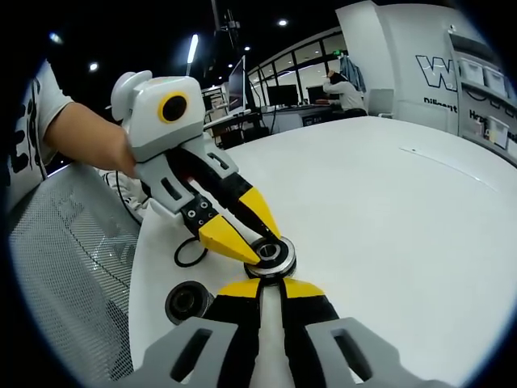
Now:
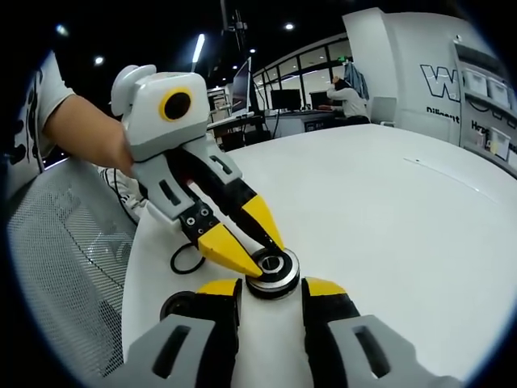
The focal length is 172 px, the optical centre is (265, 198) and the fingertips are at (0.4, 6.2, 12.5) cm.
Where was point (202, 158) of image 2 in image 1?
[200, 155]
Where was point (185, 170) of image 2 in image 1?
[184, 168]
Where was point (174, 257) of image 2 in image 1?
[178, 251]
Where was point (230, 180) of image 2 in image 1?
[227, 175]
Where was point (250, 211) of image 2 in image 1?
[247, 203]
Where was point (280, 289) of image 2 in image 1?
[277, 274]
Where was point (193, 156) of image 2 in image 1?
[191, 154]
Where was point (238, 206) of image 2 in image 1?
[236, 198]
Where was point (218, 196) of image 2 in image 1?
[216, 191]
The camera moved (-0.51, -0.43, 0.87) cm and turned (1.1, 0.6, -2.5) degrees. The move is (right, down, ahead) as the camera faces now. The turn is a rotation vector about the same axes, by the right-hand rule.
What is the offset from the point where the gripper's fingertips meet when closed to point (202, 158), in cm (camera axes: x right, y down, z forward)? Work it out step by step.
Match in image 1: (200, 155)
Lens distortion: small
With the camera's turn undone = (200, 155) rotated by (-1.1, -0.6, 2.5) degrees = (200, 156)
Shift in x = 200 - 202 = -2 px, too small to triangulate
Estimated depth ~ 13.4 cm
Right of the camera ~ -5.3 cm
Down from the camera ~ -3.4 cm
Offset = (right, down, depth) - fingertips = (-5.3, -3.4, 13.4) - (0.4, 6.2, 12.5) = (-5.7, -9.6, 0.9) cm
Between the fingers? no
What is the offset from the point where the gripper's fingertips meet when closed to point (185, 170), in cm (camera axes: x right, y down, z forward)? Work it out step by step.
Match in image 1: (184, 168)
Lens distortion: small
With the camera's turn undone = (184, 168) rotated by (-1.1, -0.6, 2.5) degrees = (183, 168)
Shift in x = 183 - 185 = -2 px, too small to triangulate
Estimated depth ~ 14.4 cm
Right of the camera ~ -7.4 cm
Down from the camera ~ -2.6 cm
Offset = (right, down, depth) - fingertips = (-7.4, -2.6, 14.4) - (0.4, 6.2, 12.5) = (-7.8, -8.8, 1.9) cm
Between the fingers? no
